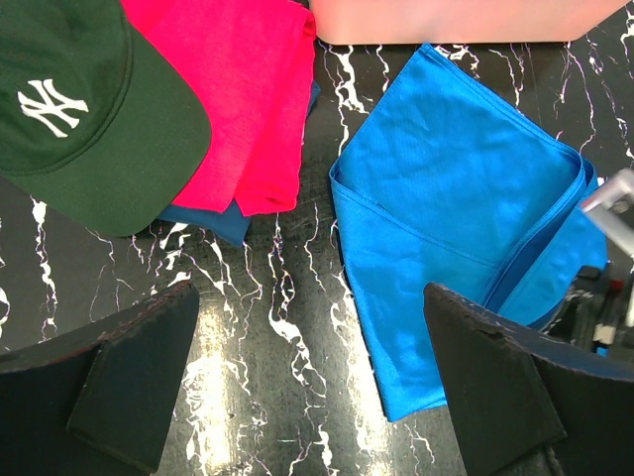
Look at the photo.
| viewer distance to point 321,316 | 345 millimeters. |
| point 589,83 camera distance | 396 millimeters. |
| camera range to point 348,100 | 371 millimeters. |
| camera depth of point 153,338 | 105 millimeters. |
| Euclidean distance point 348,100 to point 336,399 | 276 millimeters. |
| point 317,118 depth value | 366 millimeters. |
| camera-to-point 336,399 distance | 338 millimeters. |
